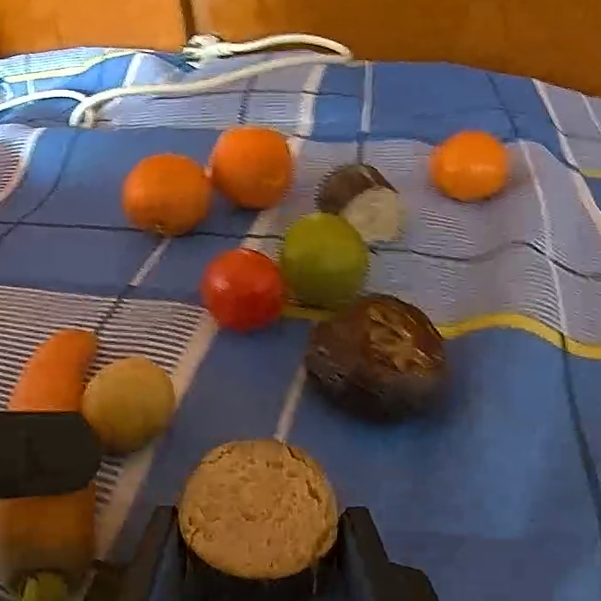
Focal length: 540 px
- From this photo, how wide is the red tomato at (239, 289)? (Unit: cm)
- 2.8 cm
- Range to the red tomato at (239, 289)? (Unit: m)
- 0.176 m
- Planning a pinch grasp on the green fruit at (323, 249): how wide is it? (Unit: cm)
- 3.0 cm
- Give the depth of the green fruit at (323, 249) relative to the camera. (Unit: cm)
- 18.0 cm
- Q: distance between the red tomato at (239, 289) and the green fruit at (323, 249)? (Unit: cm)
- 3.2 cm
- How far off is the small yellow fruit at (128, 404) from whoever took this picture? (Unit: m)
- 0.147 m
